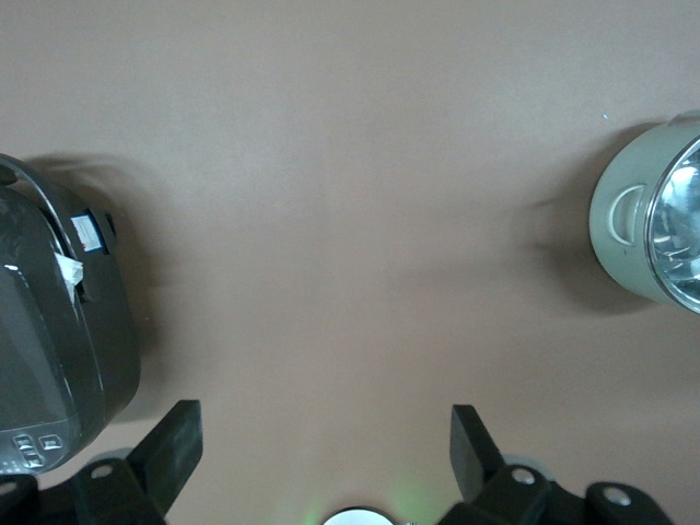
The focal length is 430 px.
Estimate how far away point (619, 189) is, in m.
0.526
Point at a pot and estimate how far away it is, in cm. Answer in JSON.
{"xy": [645, 219], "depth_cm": 47.8}
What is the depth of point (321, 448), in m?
0.697
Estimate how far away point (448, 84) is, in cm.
57.4
